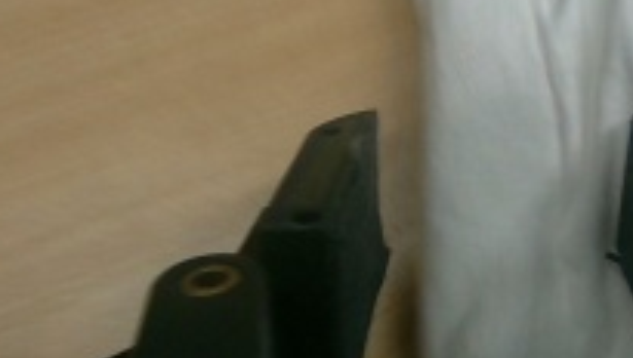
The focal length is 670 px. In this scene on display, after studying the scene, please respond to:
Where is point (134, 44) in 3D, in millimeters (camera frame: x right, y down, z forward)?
(-39, -30, 157)

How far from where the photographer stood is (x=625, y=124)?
4.22 inches

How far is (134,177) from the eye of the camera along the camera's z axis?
14.2 centimetres

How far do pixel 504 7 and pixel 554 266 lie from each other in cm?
5.2

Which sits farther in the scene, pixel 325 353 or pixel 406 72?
pixel 406 72

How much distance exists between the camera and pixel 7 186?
147 mm

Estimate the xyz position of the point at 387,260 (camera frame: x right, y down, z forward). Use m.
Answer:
(0.011, 0.013, 0.105)

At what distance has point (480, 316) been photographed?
0.322ft

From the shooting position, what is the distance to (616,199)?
104 mm

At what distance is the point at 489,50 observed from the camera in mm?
117

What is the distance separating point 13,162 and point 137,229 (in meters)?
0.03

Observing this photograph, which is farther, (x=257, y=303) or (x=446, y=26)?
(x=446, y=26)

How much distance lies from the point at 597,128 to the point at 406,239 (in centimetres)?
3.8

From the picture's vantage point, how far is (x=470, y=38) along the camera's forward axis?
0.391 feet

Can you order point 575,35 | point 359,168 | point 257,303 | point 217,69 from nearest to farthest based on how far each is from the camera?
point 257,303 < point 359,168 < point 575,35 < point 217,69

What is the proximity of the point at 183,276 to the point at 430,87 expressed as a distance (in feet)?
0.20

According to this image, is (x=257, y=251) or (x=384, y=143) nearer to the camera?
(x=257, y=251)

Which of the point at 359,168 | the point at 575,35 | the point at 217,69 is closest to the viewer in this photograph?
the point at 359,168

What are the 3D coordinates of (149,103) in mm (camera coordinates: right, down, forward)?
(-34, -16, 149)

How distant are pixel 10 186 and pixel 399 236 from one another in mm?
82

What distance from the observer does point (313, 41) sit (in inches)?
5.85

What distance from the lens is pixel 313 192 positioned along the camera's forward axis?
3.24 inches
